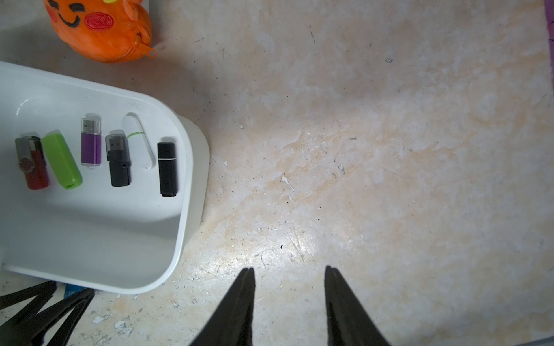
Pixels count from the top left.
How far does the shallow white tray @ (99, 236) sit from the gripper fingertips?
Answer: Approximately 0.241 metres.
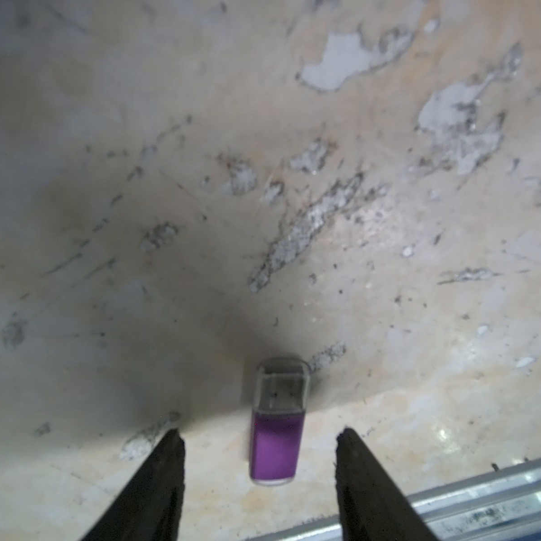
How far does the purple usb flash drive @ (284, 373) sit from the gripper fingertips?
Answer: Approximately 0.022 metres.
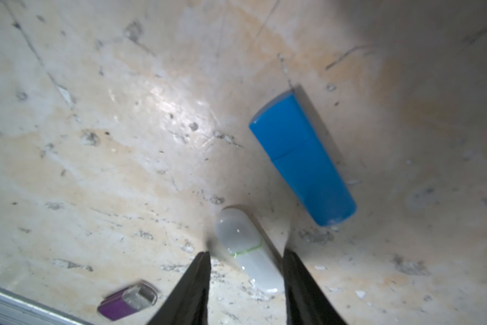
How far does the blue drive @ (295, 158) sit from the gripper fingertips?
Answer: Approximately 0.064 metres.
